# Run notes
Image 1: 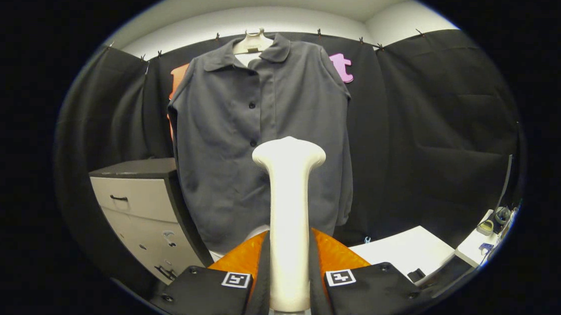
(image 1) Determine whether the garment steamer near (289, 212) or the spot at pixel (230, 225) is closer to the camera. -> garment steamer near (289, 212)
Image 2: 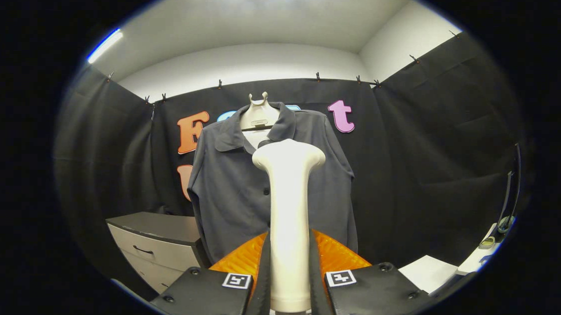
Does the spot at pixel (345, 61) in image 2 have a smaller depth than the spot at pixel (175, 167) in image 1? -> No.
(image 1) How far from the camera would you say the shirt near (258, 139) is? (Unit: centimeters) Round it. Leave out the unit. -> 35
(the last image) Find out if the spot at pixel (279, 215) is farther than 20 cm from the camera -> No.
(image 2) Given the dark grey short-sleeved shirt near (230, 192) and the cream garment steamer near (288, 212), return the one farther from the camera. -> dark grey short-sleeved shirt
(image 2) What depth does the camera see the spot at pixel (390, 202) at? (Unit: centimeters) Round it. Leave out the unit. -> 99
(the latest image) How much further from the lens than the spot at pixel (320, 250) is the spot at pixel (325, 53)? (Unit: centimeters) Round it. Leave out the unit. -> 147
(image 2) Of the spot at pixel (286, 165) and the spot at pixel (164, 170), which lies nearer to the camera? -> spot at pixel (286, 165)
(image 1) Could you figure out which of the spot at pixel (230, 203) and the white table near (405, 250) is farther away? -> white table near (405, 250)
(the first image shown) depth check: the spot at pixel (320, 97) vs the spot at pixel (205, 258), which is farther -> spot at pixel (205, 258)
